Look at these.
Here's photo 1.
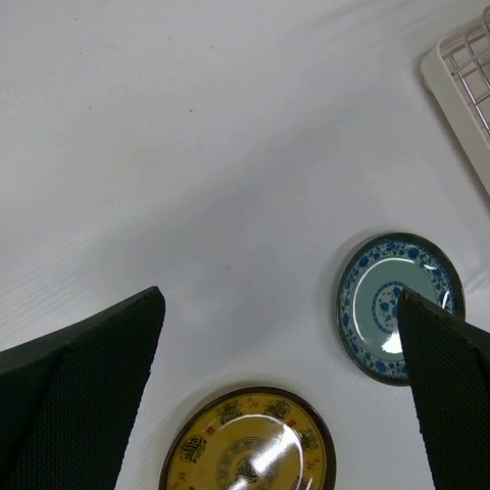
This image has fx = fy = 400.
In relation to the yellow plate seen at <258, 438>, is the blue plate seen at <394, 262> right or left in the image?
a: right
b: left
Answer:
a
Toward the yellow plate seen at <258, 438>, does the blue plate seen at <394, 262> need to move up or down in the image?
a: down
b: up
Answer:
a
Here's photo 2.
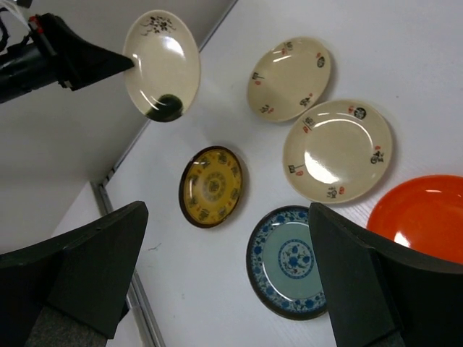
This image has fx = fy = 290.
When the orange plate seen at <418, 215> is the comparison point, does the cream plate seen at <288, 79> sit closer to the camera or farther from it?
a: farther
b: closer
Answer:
a
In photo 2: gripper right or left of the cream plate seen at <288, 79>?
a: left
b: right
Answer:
a
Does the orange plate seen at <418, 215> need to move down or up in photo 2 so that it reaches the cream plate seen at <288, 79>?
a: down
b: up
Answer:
b
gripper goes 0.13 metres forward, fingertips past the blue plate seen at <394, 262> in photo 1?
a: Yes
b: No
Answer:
b
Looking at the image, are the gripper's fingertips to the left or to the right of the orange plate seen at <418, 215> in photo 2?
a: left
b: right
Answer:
a
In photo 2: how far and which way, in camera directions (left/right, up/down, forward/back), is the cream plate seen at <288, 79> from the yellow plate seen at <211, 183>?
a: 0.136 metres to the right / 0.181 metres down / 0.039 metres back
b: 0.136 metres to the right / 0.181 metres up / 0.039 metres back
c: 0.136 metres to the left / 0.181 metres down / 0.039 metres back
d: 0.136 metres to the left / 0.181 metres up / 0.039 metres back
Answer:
b
